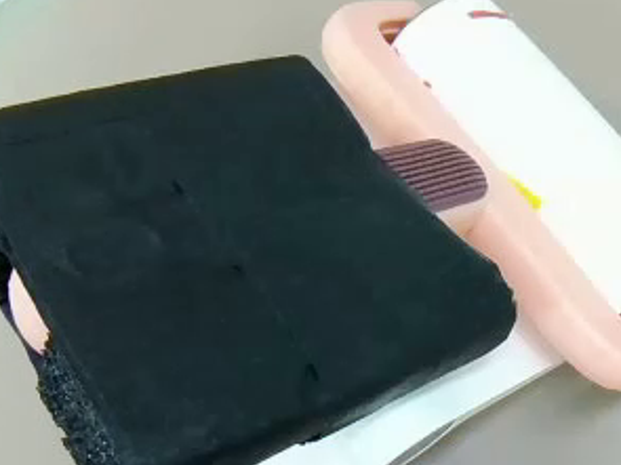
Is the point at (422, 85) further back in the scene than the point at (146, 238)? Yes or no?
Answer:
Yes
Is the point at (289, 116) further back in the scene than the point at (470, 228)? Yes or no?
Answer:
No
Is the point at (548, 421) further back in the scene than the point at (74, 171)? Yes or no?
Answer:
Yes
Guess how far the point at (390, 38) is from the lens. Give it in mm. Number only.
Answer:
217
